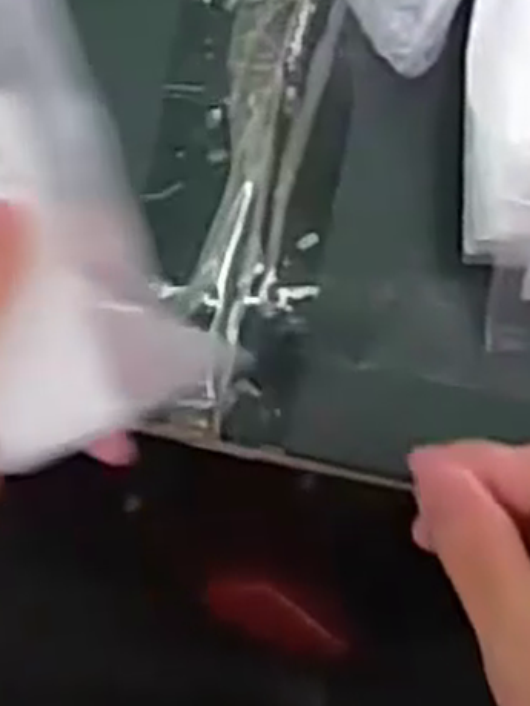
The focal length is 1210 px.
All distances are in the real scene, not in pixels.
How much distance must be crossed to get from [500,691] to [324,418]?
0.497 ft

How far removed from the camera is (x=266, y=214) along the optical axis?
19.20 inches

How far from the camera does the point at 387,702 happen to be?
617 millimetres

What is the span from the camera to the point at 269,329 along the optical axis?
478 mm

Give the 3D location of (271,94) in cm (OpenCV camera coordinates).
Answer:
(0.3, -10.6, 49.0)

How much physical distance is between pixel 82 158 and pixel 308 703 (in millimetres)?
371

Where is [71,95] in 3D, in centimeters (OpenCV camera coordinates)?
(-5.5, -7.3, 33.4)

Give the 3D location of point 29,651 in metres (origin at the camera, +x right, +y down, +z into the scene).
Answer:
(-0.148, 0.185, 0.775)

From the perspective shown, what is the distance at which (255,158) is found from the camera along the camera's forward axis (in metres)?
0.489

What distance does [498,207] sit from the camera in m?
0.453

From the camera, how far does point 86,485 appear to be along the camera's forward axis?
31.46 inches

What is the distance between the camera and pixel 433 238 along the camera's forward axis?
1.631 ft

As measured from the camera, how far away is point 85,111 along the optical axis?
337 mm

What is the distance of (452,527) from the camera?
0.362 meters

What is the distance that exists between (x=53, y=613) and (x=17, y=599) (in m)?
0.024

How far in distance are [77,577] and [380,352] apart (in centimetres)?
37.1
